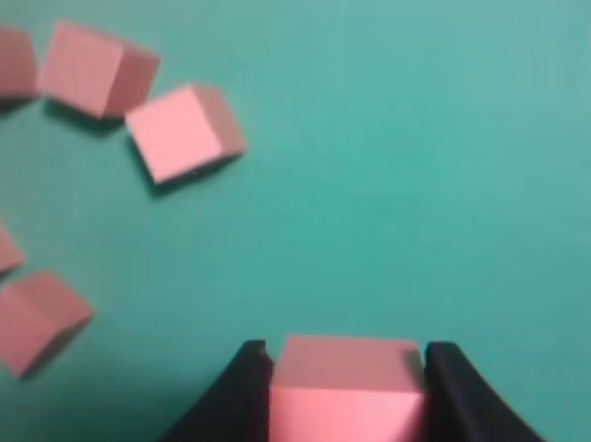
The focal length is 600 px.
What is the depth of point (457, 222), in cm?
24.9
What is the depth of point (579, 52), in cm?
23.3
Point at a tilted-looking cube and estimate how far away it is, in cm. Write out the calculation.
Position in the image: (35, 309)
Endpoints: (0, 289), (57, 346)
Span in the image = sqrt((57 - 0)^2 + (346 - 289)^2) = 81 px
Real span ≈ 3.3 cm
Depth = focal length * real span / span in the image = 600 * 3.3 / 81 = 24.4 cm
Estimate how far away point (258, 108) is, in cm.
25.9
